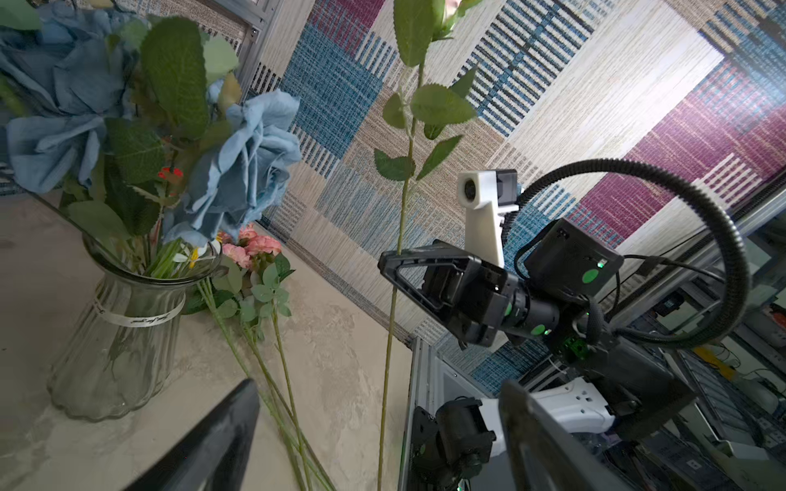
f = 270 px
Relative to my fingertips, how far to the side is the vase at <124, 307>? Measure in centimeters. left 22.1
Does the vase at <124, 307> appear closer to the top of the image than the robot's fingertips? yes
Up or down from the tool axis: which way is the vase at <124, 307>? down
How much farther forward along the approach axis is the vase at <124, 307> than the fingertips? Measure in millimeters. 124
